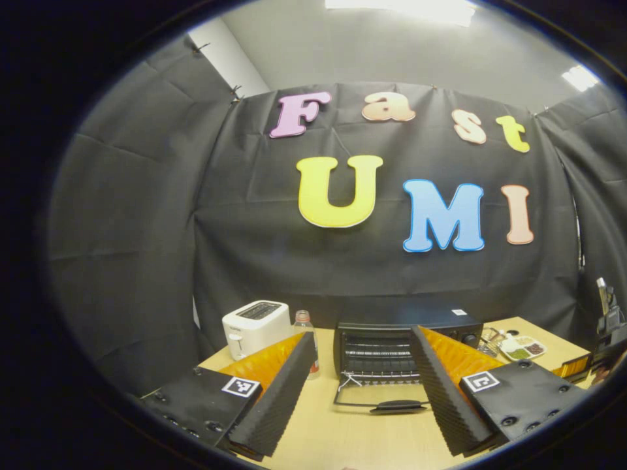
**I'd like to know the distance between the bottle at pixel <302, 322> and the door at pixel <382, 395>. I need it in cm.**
About 28.9 cm, straight-line.

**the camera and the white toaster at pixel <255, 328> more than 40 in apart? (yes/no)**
no

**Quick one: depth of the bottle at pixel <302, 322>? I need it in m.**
0.442 m, roughly.

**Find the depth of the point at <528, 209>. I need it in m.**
Somewhere near 0.586 m.

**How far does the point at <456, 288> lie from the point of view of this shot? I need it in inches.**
Looks like 26.3 in.

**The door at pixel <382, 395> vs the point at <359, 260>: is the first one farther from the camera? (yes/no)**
no

